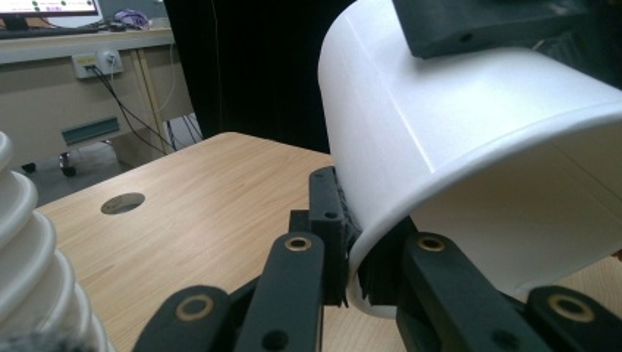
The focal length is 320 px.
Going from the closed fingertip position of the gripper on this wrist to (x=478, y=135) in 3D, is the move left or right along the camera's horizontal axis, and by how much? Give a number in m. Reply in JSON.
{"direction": "right", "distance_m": 0.022}

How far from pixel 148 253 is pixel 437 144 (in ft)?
1.04

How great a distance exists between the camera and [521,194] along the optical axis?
0.14 meters

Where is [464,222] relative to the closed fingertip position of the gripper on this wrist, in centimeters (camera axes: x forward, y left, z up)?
(5.3, -7.1, -1.7)

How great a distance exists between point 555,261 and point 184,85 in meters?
1.72

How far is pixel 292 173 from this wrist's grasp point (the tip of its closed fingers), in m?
0.34

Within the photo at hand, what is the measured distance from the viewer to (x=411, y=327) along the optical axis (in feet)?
0.23

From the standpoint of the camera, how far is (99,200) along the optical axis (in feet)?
1.33

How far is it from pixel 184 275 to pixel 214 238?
2.05 inches

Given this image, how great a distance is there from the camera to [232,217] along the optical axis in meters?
0.36

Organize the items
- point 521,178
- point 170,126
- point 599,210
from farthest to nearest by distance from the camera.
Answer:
point 170,126, point 521,178, point 599,210

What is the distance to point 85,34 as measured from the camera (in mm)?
1258

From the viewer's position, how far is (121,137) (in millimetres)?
1781

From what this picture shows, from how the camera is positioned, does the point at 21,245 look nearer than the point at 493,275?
Yes

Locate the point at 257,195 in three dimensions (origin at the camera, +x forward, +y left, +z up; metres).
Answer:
(0.397, 0.067, -0.024)

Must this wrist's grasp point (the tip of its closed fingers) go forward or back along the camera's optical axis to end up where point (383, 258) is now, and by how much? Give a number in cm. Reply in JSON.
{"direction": "back", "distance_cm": 3.3}

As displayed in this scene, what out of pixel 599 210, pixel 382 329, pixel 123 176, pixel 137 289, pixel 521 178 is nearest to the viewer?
pixel 599 210

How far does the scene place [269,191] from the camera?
406 millimetres

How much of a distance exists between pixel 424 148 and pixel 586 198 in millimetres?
91

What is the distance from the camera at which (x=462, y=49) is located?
0.07 metres

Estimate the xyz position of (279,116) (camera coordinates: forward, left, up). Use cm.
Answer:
(138.1, 13.8, 25.8)

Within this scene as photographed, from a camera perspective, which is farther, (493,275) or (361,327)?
(361,327)

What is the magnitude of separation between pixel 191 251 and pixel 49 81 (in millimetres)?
1297

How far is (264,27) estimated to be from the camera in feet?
3.98

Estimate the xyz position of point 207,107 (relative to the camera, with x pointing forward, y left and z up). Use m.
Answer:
(1.442, 0.471, 0.311)

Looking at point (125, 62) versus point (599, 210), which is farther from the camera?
point (125, 62)

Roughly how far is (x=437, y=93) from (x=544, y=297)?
0.05 m
